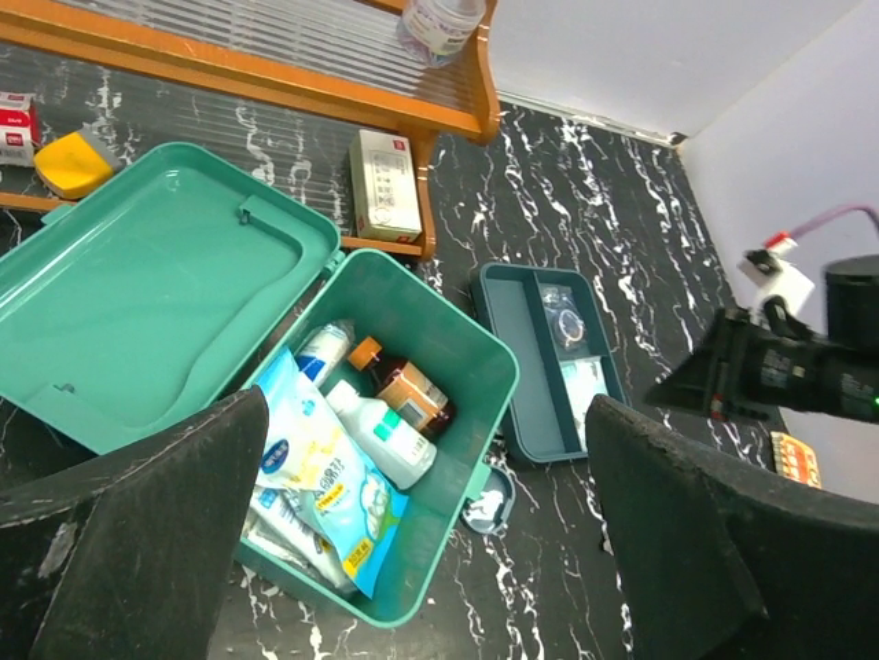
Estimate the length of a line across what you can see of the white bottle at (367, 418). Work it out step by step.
Physical size ≈ 9.8 cm
Edge pixels: (335, 386), (422, 473)
Size in pixels = √((422 − 335)² + (473 − 386)²) = 123 px
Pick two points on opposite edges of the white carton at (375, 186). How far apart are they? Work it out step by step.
Physical size ≈ 6.4 cm
Edge pixels: (353, 189), (416, 183)
Size in pixels = √((416 − 353)² + (189 − 183)²) = 63 px
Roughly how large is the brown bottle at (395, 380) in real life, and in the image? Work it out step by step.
Physical size ≈ 10.3 cm
Edge pixels: (359, 344), (444, 429)
Size in pixels = √((444 − 359)² + (429 − 344)²) = 120 px
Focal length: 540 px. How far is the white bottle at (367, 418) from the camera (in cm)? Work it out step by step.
Depth = focal length × physical size ÷ size in pixels = 540 × 9.8 ÷ 123 = 43.0 cm
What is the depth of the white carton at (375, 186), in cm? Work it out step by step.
Depth = focal length × physical size ÷ size in pixels = 540 × 6.4 ÷ 63 = 54.9 cm
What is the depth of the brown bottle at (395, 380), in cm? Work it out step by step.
Depth = focal length × physical size ÷ size in pixels = 540 × 10.3 ÷ 120 = 46.4 cm
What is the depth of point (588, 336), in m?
0.627
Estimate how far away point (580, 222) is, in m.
0.725
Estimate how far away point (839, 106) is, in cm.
75.4
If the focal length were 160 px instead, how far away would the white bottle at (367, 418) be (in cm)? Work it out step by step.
Depth = focal length × physical size ÷ size in pixels = 160 × 9.8 ÷ 123 = 12.7 cm
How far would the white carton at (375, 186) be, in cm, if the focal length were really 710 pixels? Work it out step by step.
Depth = focal length × physical size ÷ size in pixels = 710 × 6.4 ÷ 63 = 72.1 cm
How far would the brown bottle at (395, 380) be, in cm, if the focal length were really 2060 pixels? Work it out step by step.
Depth = focal length × physical size ÷ size in pixels = 2060 × 10.3 ÷ 120 = 176.8 cm
